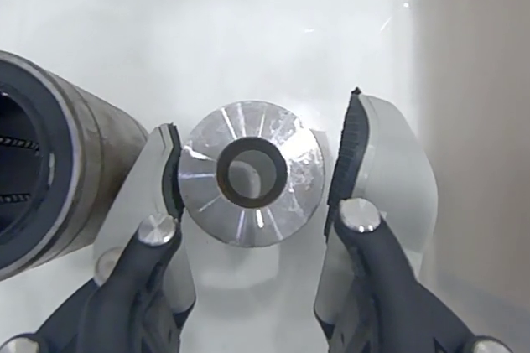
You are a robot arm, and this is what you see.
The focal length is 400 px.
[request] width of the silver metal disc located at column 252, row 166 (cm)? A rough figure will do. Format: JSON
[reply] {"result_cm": 4}
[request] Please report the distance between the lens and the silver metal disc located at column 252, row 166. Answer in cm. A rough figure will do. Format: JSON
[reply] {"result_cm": 11}
